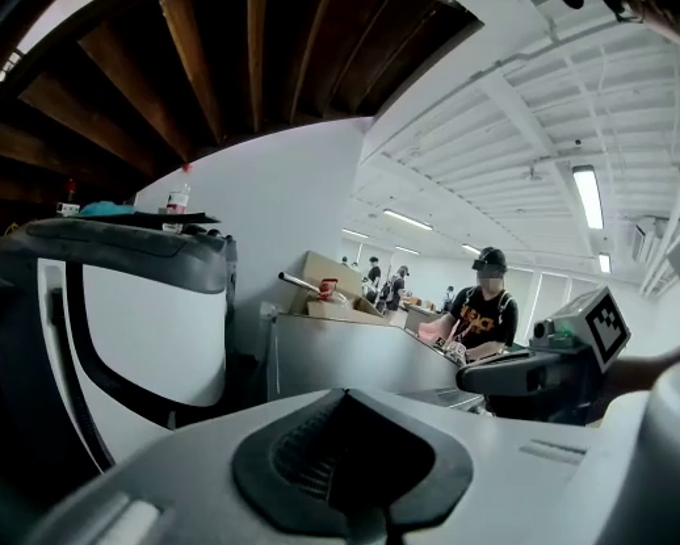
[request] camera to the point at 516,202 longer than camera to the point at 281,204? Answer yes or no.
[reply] Yes
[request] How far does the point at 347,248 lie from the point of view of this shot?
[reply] Approximately 5.65 meters
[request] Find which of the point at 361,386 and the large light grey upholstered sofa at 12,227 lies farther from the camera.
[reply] I can't find the large light grey upholstered sofa in this picture.
